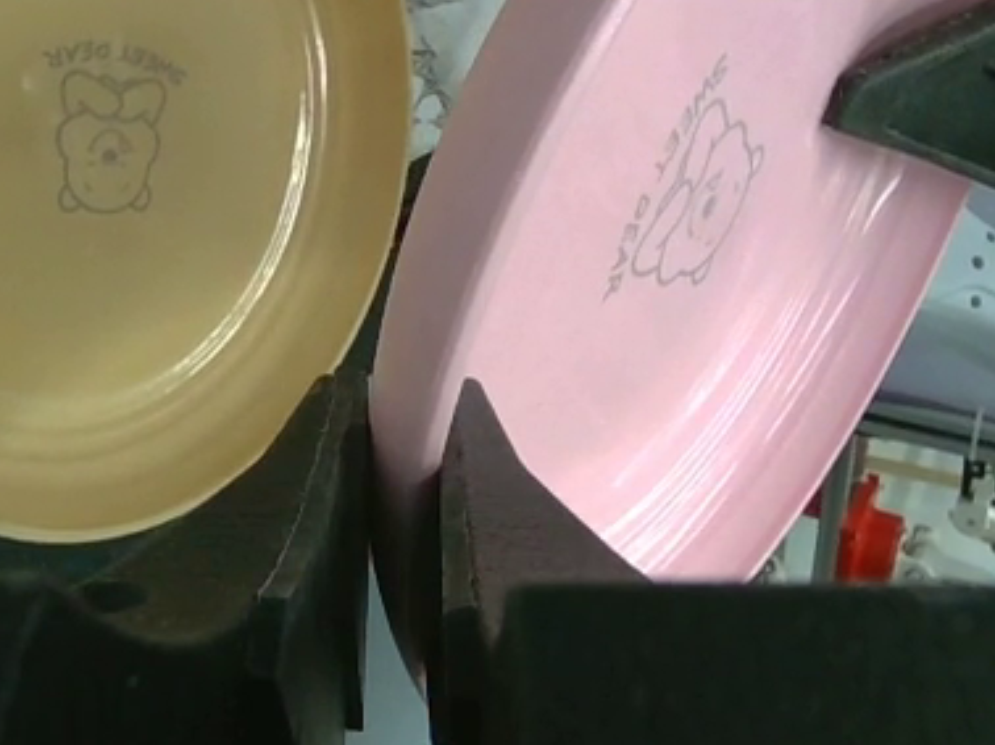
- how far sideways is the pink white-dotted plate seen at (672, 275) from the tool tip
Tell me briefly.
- 1.9 inches right to line up with the pink white-dotted plate seen at (672, 275).
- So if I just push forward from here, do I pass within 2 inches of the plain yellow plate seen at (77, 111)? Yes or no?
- No
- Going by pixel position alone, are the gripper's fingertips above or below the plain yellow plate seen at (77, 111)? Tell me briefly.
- The gripper's fingertips appear below the plain yellow plate seen at (77, 111) in the image.
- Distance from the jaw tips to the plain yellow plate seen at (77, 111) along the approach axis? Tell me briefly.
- Approximately 4.5 inches.
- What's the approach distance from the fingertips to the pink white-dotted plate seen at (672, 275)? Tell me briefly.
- Something like 1.6 inches.
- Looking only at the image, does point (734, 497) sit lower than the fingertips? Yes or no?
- Yes.
